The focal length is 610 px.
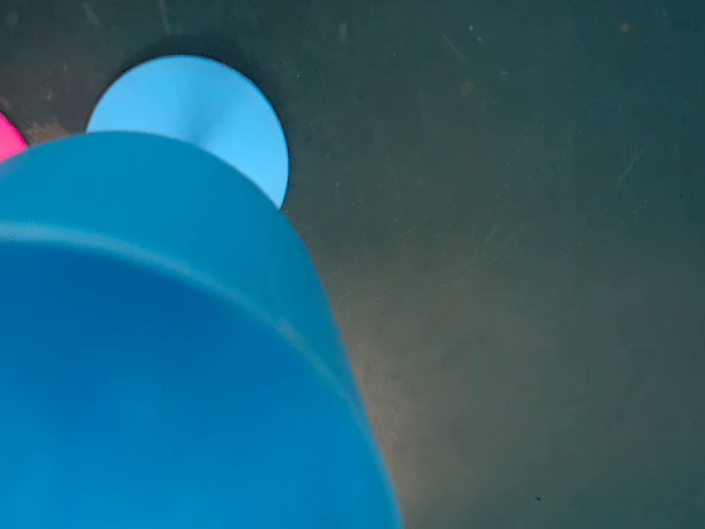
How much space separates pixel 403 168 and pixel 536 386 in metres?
0.108

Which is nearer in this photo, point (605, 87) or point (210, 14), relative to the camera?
point (210, 14)

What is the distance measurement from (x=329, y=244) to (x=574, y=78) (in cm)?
10.5

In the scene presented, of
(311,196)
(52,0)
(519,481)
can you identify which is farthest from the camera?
(519,481)

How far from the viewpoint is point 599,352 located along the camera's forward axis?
27.8 centimetres

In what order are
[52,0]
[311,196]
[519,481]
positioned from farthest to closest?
[519,481], [311,196], [52,0]

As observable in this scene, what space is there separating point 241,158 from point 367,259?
0.206ft

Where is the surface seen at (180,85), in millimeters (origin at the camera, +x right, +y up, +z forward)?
(-62, 60, 207)

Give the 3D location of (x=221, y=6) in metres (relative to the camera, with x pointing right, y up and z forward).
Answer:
(-0.046, 0.084, 0.202)

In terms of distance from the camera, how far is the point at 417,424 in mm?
273

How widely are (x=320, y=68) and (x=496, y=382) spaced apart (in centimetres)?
14.4

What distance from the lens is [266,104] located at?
0.705 ft

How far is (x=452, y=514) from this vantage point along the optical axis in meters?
0.292

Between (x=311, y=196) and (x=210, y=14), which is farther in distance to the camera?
(x=311, y=196)

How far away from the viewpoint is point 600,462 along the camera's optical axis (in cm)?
29.7

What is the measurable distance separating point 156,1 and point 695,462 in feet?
0.962

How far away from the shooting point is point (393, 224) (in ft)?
0.792

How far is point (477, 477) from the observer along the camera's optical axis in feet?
0.945

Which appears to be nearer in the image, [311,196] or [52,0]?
[52,0]

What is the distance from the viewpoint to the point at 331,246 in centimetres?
23.9

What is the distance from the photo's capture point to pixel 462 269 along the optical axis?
0.253 m

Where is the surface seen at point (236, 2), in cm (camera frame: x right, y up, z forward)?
(-4.1, 8.5, 20.3)

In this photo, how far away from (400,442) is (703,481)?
141 mm
